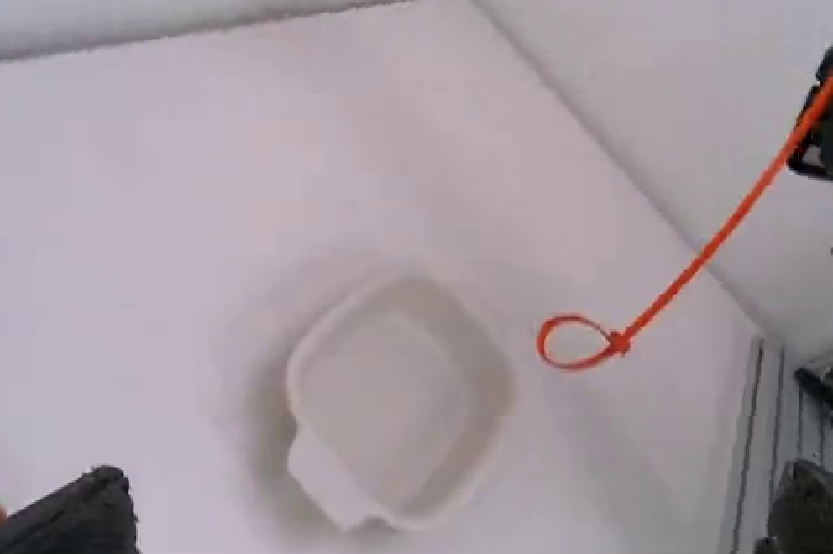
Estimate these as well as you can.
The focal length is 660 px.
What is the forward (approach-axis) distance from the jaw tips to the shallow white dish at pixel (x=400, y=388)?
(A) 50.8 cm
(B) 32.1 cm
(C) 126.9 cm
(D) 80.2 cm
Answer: B
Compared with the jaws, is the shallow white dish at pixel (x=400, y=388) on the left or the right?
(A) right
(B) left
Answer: B
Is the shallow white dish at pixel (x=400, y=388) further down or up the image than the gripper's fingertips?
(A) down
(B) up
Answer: B
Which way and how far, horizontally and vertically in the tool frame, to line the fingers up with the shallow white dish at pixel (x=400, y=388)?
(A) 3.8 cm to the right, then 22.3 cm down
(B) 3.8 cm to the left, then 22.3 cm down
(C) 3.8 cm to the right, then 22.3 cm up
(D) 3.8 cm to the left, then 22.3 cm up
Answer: B
